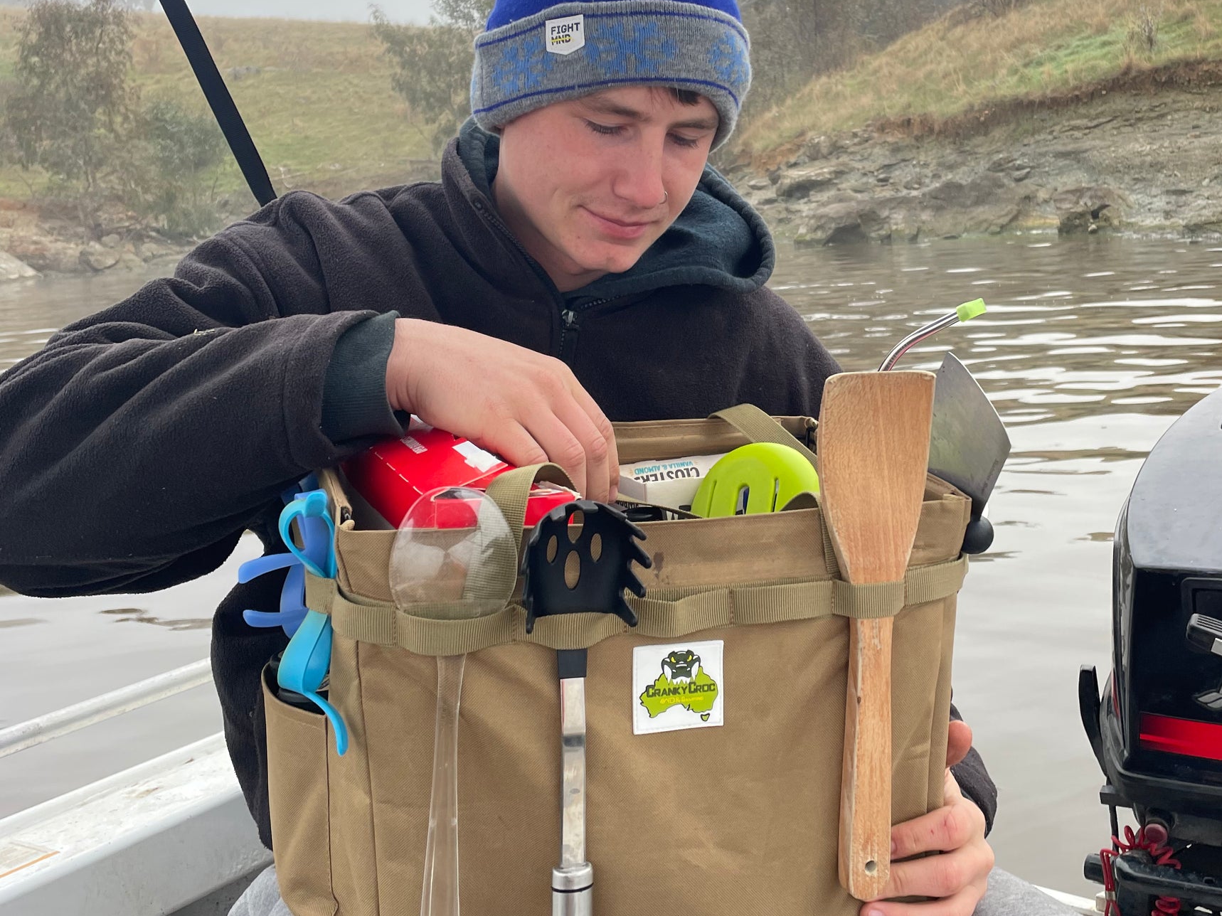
Query: How far from the camera would you say the black slotted spoon @ <575, 585> is? Give it in centimetres. Digits only.
Result: 88.8
Query: Figure out the length of the wooden spatula @ <870, 553>. Give it in centimetres. Digits only.
Result: 31.4
Query: Depth to the tan canvas hamper bag, please. Give it in centimetres. Digits only.
Result: 94.3
